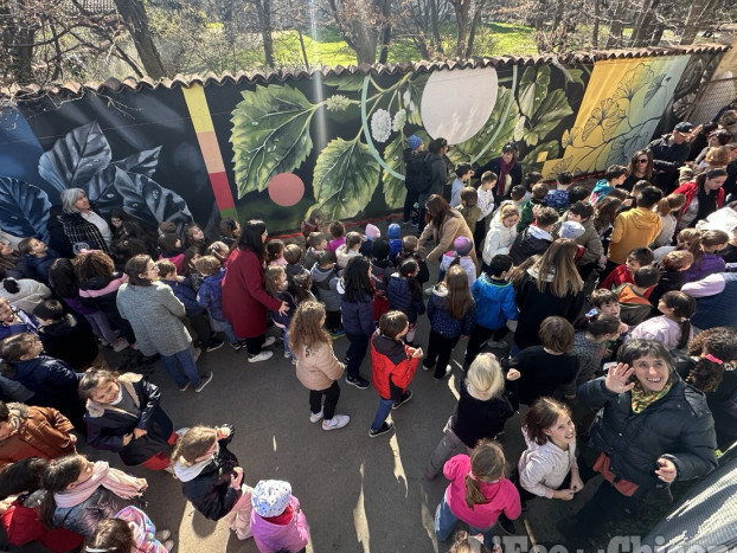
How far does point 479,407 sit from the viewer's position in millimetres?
2891

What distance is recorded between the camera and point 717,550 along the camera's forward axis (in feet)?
5.82

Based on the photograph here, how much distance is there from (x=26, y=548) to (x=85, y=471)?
5.91ft

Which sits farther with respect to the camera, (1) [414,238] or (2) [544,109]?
(2) [544,109]

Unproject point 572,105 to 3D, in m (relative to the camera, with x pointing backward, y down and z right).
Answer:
(-7.59, -3.63, 4.33)

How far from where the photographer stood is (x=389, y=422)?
410 cm

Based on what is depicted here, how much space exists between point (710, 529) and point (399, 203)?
21.2ft

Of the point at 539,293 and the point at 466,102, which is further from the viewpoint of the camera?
the point at 466,102

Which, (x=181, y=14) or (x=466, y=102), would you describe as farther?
(x=181, y=14)

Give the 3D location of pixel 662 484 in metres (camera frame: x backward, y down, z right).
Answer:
(-2.58, 1.44, 2.04)

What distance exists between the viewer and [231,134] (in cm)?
578

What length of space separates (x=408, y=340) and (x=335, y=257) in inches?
56.1

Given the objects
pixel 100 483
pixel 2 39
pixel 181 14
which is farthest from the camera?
pixel 181 14

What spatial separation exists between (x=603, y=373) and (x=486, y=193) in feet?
9.45

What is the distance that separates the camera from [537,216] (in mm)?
4105

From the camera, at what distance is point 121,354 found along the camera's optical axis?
16.3 ft

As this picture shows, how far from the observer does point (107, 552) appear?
194 centimetres

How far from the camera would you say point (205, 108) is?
5.47 meters

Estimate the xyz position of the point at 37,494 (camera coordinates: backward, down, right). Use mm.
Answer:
(-2590, 1530, -2333)

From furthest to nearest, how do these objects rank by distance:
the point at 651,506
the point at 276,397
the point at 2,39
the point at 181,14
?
the point at 181,14
the point at 2,39
the point at 276,397
the point at 651,506

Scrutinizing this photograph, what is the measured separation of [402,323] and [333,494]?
6.02ft

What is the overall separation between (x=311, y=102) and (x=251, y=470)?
5409mm

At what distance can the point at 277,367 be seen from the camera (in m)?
4.84
